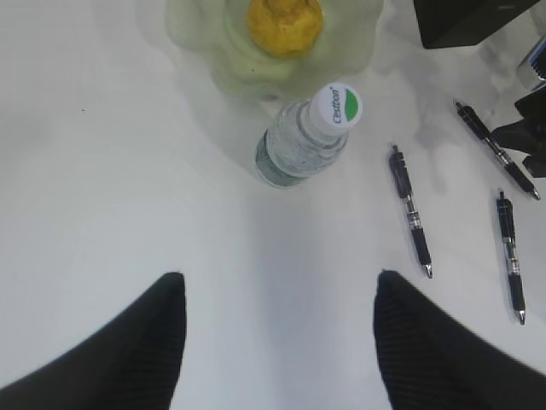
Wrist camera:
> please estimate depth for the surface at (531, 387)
6.7 cm
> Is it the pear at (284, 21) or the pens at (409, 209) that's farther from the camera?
the pens
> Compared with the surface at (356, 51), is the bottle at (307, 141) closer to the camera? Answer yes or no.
yes
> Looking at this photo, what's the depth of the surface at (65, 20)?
41.2 cm
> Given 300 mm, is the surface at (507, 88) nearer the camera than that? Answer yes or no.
no
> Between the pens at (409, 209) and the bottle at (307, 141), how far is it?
20.9 cm
